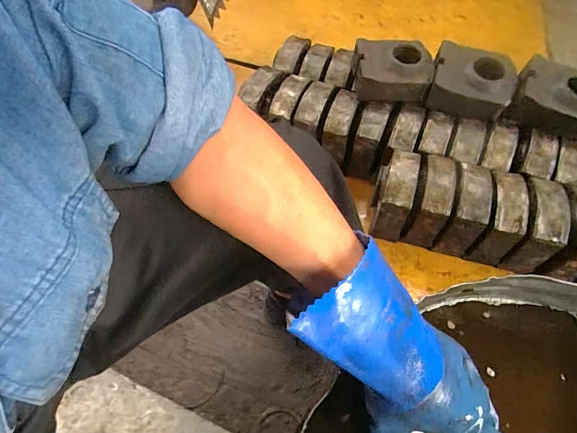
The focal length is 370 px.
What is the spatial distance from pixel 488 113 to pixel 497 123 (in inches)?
1.27

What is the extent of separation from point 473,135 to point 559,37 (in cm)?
80.9

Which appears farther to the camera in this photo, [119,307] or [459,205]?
[459,205]

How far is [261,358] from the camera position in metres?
0.775

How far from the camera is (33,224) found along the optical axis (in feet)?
0.651

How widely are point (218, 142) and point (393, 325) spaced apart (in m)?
0.191

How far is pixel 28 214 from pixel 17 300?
0.153 feet

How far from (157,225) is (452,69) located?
840 millimetres

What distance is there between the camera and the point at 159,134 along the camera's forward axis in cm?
25.4

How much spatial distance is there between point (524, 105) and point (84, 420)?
1.167 meters

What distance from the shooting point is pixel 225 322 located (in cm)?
81.2

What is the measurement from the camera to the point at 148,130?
0.251 meters

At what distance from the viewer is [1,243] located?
18.6 cm

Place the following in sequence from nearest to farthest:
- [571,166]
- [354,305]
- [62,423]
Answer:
[354,305]
[62,423]
[571,166]

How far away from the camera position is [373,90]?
3.005ft

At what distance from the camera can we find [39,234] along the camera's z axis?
0.665 ft

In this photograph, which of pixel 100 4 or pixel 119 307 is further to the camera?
pixel 119 307

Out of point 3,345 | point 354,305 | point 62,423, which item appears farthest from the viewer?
point 62,423

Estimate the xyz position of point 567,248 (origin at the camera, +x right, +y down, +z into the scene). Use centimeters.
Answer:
(58.6, 6.7, 76.8)

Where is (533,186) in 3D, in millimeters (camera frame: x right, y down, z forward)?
(540, -67, 808)

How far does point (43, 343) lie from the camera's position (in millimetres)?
211

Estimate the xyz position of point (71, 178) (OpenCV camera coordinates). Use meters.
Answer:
(-0.131, -0.023, 0.222)

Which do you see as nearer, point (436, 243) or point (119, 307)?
point (119, 307)
